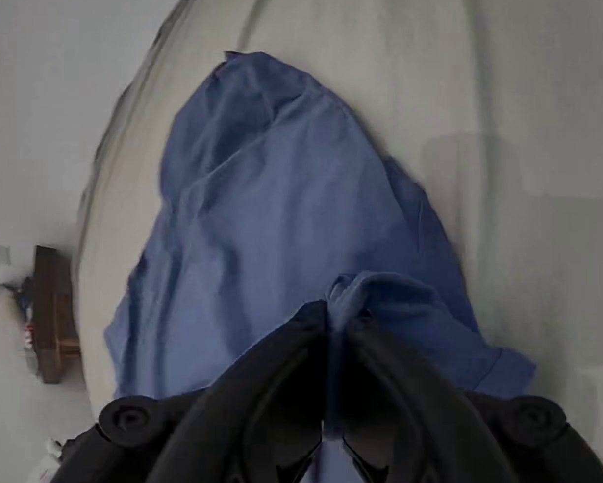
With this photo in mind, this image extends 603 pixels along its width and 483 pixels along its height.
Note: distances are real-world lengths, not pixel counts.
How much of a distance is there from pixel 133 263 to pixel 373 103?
1.468ft

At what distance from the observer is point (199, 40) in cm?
41.5

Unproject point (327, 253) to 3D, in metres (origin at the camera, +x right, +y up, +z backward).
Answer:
(0.016, -0.007, -0.169)

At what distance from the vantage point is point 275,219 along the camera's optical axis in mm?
202

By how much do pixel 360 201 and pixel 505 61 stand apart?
0.130 metres

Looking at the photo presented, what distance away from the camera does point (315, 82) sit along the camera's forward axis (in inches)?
7.83

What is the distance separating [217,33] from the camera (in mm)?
360

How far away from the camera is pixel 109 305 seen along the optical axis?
1.744 ft

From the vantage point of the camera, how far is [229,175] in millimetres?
243

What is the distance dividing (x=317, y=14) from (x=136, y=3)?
889 millimetres

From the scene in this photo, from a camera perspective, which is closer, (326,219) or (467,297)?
(467,297)

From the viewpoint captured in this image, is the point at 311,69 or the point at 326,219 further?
the point at 311,69

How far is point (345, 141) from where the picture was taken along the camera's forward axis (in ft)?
0.561

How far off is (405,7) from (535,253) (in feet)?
0.671

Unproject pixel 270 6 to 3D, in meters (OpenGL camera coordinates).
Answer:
(-0.049, 0.301, -0.273)

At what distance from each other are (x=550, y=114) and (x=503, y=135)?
3.3 centimetres

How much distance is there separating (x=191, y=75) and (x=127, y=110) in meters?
0.506

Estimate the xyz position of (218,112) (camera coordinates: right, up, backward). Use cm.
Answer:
(-8.5, 12.4, -24.8)

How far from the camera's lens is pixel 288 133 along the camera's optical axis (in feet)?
0.674

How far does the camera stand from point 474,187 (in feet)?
0.425

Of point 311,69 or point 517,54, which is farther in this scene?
point 311,69
